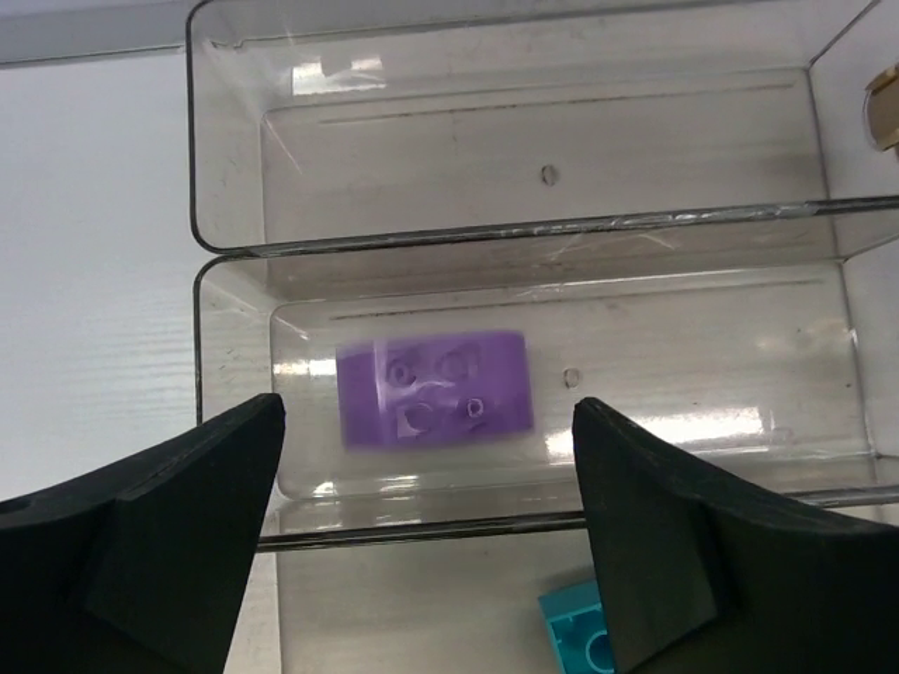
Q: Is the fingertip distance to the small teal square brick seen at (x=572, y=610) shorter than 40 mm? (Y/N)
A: N
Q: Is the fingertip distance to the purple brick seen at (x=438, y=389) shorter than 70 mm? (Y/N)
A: Y
